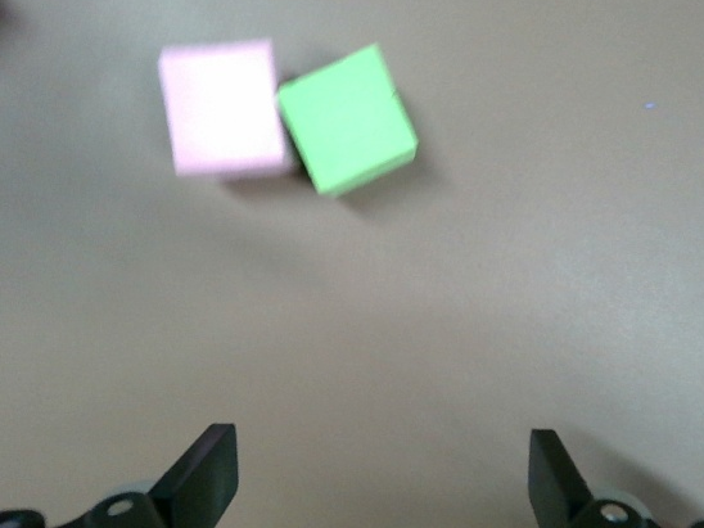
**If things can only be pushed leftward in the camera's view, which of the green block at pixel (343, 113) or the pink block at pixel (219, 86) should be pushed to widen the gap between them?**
the pink block

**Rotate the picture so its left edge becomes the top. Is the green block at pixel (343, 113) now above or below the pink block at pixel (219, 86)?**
below

